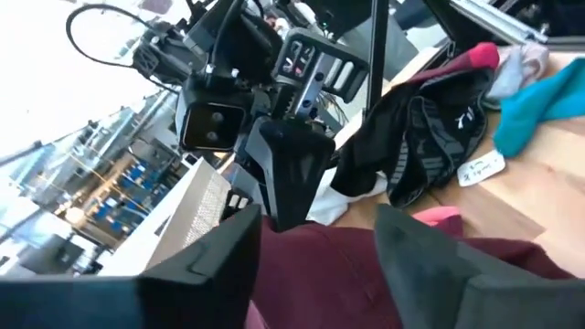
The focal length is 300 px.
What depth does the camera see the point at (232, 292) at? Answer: The camera is 70mm from the point at (232, 292).
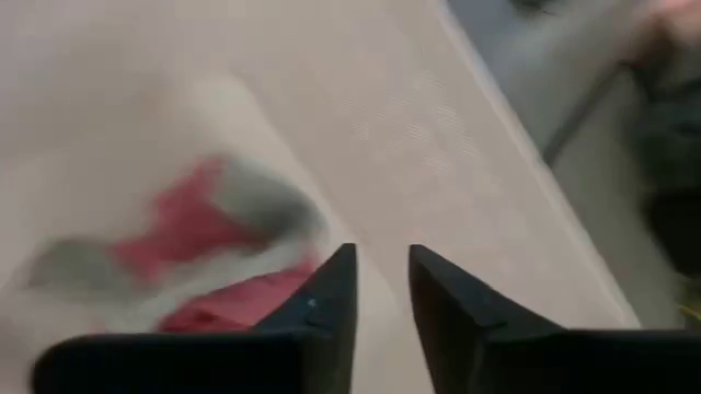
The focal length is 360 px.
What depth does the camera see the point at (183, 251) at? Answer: The camera is 283mm from the point at (183, 251).
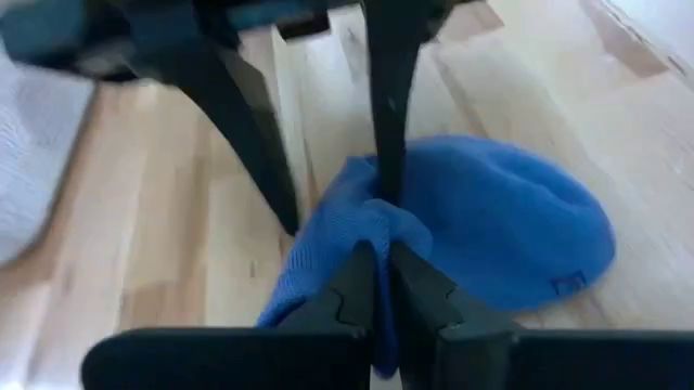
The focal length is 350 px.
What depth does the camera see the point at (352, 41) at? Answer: The camera is 216mm from the point at (352, 41).
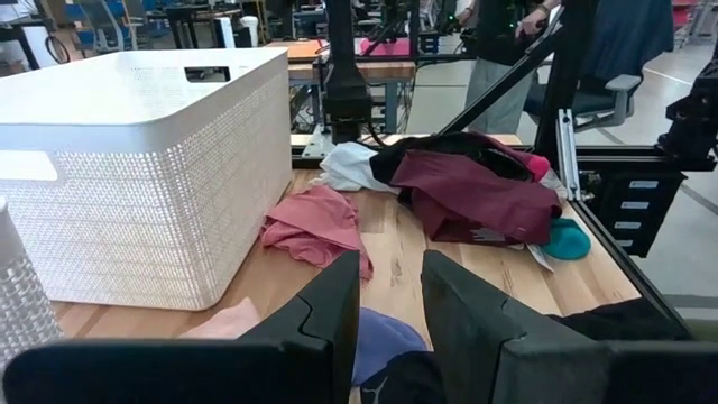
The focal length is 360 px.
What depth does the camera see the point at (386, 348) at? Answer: The camera is 328mm from the point at (386, 348).
